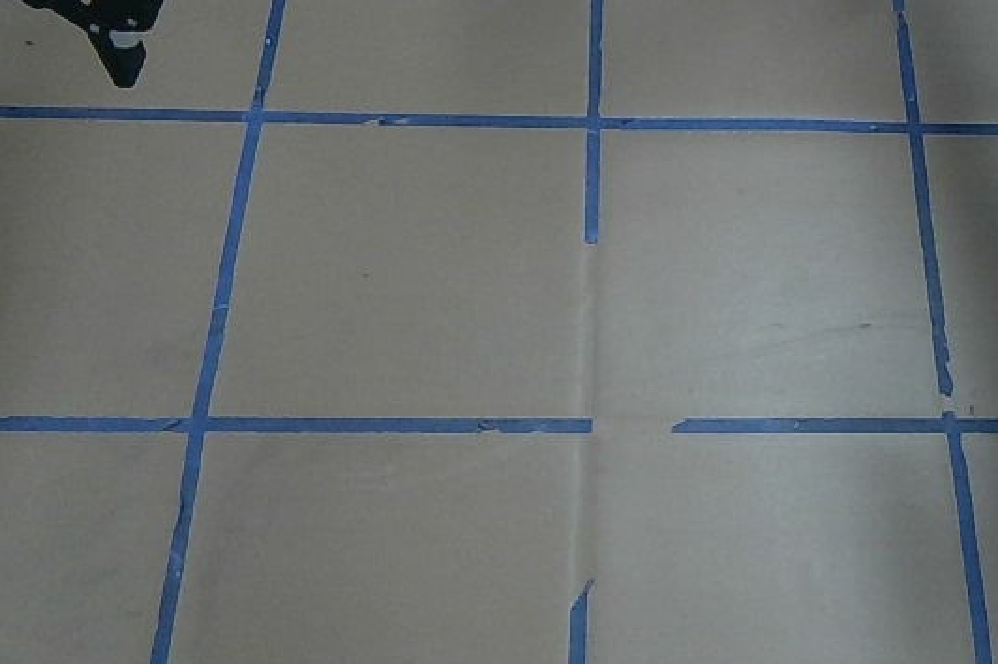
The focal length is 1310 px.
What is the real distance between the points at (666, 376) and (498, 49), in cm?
29.9
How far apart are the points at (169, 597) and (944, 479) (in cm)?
48.4
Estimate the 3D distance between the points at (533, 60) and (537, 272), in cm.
18.2
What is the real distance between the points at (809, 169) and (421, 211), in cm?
28.2
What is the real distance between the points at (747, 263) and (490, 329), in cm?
18.3
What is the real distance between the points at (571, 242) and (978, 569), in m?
0.35
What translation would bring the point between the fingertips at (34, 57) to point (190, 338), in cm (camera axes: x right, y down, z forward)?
-3.9, 15.0, 28.2
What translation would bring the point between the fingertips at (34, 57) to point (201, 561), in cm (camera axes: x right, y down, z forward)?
-0.4, 28.0, 20.9
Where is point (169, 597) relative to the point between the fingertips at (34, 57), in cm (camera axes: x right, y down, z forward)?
-1.8, 29.8, 19.8
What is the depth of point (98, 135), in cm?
94.5
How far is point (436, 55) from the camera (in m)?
1.00
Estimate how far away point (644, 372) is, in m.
0.87
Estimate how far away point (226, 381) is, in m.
0.86
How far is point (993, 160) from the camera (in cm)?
97.1
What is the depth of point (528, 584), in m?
0.80
